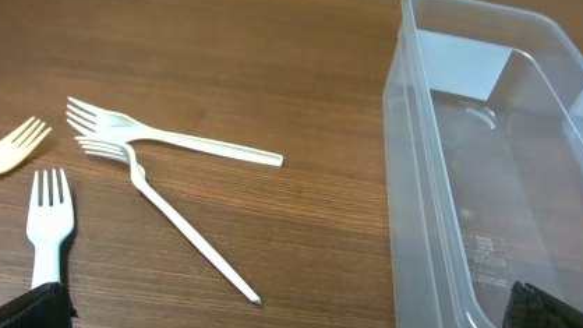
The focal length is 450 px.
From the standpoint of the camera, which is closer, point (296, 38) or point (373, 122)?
point (373, 122)

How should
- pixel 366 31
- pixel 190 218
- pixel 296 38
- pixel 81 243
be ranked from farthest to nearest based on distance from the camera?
pixel 366 31, pixel 296 38, pixel 190 218, pixel 81 243

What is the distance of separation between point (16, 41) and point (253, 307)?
337 millimetres

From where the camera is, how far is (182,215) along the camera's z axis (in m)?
0.294

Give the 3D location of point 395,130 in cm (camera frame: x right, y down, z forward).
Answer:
(7.7, -2.5, 33.6)

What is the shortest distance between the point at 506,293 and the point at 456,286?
0.464 ft

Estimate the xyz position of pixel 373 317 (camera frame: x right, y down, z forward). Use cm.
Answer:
(4.7, 8.8, 26.2)

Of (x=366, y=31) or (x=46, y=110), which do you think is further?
(x=366, y=31)

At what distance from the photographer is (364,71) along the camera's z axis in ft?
1.505

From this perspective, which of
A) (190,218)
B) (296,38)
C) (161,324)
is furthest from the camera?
(296,38)

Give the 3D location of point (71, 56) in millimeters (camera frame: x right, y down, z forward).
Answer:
(-199, -97, 404)

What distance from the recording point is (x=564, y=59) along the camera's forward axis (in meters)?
0.344

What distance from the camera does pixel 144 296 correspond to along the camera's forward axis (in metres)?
0.251

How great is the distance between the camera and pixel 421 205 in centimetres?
22.2

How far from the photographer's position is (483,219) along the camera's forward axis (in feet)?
1.084

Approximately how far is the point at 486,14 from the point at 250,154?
23.0 centimetres

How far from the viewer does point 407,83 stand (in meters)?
0.299

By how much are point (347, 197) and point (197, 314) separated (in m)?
0.134

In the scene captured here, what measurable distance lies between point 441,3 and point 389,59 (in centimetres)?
11.7

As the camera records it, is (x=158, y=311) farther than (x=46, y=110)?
No

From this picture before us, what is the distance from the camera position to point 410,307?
0.235 m

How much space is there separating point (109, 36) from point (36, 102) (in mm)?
116

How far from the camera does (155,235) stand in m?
0.280
